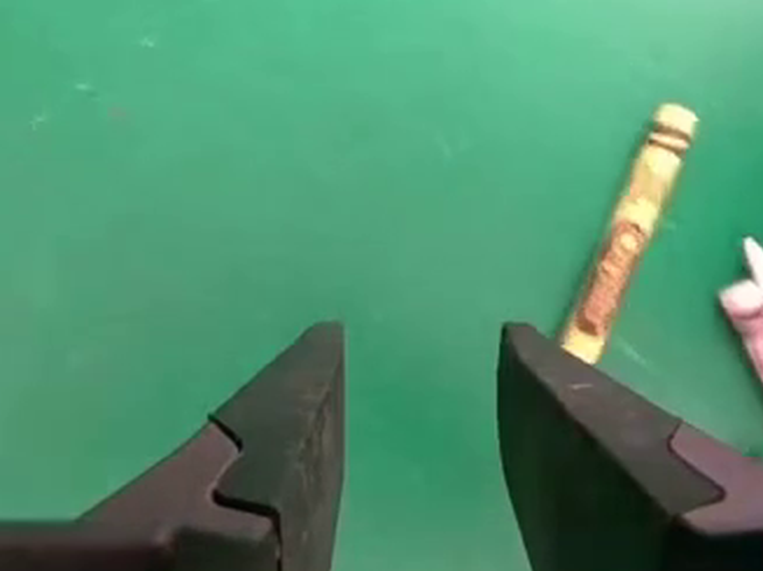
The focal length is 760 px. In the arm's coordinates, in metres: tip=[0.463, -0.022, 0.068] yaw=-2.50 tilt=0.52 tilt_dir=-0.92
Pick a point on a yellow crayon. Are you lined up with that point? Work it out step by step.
Yellow crayon: at (656, 164)
Going straight down, the gripper lands at: (408, 366)
Offset right in the picture ≈ 0.061 m
Offset up in the picture ≈ 0.048 m
Picture right, in the arm's axes = (cos(yaw), sin(yaw)) = (cos(-2.50), sin(-2.50)) = (-0.801, -0.598)
Picture up, in the arm's axes = (-sin(yaw), cos(yaw)) = (0.598, -0.801)
Move = offset right × picture right + offset up × picture up = 0.061 × (-0.801, -0.598) + 0.048 × (0.598, -0.801) = (-0.020, -0.075) m
New position = tip + move = (0.463, -0.022) + (-0.020, -0.075) = (0.443, -0.097) m
Distance to move = √((-0.020)² + (-0.075)²) = 0.078 m
Lined up (within 0.02 m)? 0.078 ≥ 0.02, so no
